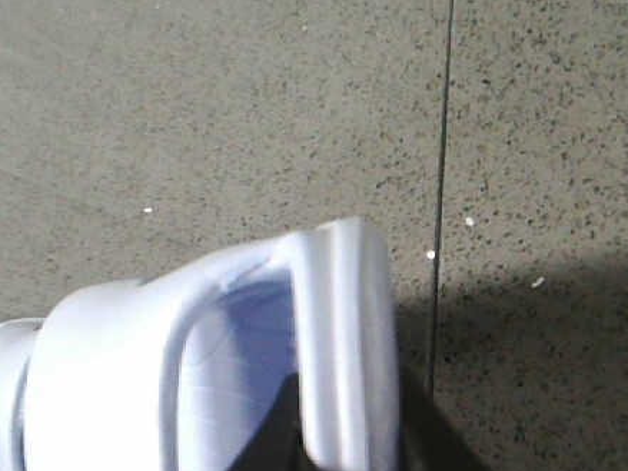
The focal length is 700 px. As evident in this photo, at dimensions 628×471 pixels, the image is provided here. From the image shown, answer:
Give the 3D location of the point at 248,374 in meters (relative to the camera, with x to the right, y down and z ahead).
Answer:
(-0.014, 0.030, 0.153)

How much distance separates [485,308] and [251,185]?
0.160 m

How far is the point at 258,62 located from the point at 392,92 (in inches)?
4.41

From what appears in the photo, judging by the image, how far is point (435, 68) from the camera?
1.050 feet

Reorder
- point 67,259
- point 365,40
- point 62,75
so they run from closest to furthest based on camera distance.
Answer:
1. point 365,40
2. point 67,259
3. point 62,75

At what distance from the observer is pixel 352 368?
3.66 inches

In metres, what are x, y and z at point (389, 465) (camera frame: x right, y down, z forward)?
(0.009, 0.028, 0.085)

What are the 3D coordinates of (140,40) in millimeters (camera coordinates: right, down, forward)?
(-126, -142, 519)

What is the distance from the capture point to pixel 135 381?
0.142 meters

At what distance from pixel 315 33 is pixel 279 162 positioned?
0.077 m

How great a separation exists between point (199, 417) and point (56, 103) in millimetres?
486

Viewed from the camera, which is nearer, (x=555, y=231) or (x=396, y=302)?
(x=555, y=231)

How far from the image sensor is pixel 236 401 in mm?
153

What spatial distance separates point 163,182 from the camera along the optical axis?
0.434 metres

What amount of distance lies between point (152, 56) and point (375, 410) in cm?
44.8

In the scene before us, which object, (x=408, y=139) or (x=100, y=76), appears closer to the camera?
(x=408, y=139)

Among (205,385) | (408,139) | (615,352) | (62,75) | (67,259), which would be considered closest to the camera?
(205,385)

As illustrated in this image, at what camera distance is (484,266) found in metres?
0.268

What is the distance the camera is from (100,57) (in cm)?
55.2

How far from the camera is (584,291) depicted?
24.0 centimetres

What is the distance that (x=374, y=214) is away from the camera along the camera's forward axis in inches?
12.33

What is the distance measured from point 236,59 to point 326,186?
5.27 inches

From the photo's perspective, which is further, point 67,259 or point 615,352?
point 67,259
